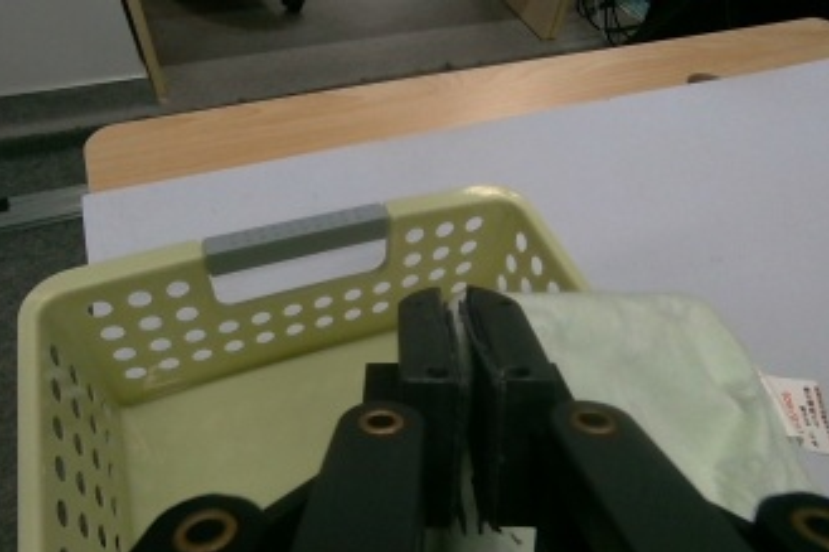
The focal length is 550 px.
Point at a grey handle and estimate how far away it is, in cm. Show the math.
Location: (298, 238)
Opposite edges: (204, 258), (389, 218)
Apparent size = √((389 − 204)² + (258 − 218)²) = 189 px
True size ≈ 7.9 cm
Depth = focal length × true size ÷ apparent size = 550 × 7.9 ÷ 189 = 23.0 cm
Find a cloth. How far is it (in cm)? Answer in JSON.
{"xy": [671, 379], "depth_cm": 11.2}
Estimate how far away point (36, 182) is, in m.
1.165
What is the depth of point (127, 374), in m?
0.247
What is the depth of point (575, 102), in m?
0.482
